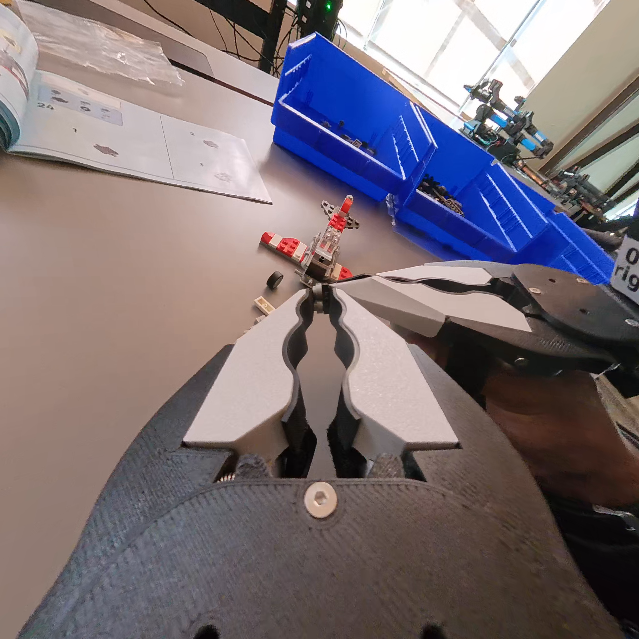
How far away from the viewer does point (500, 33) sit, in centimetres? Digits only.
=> 264.0
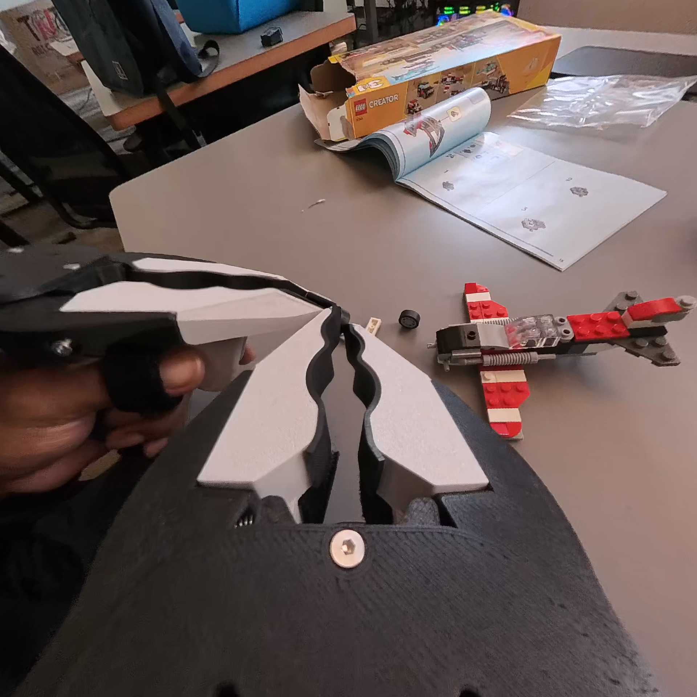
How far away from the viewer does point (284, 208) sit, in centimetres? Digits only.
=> 33.4
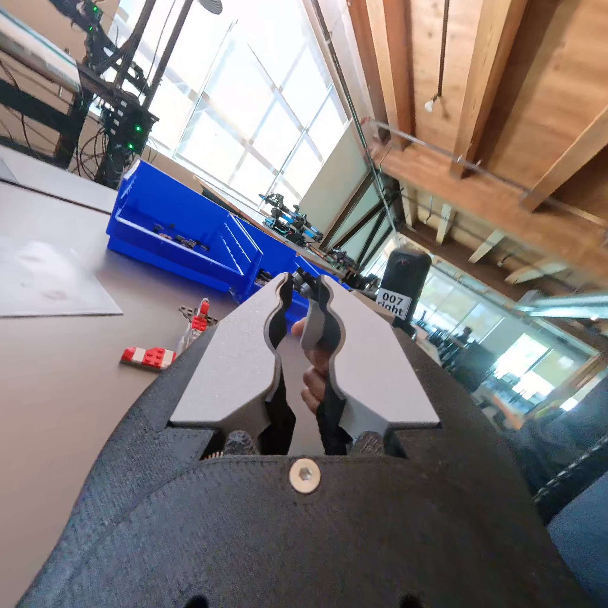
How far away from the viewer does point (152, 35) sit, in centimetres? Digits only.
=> 199.5
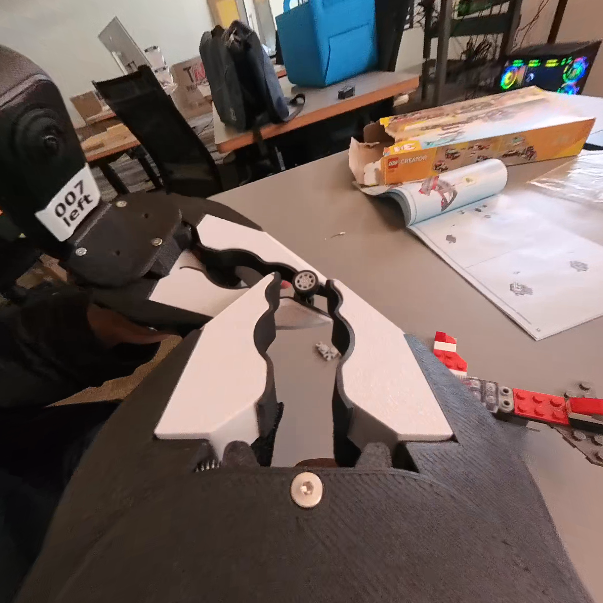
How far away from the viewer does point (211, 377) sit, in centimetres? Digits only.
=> 7.8
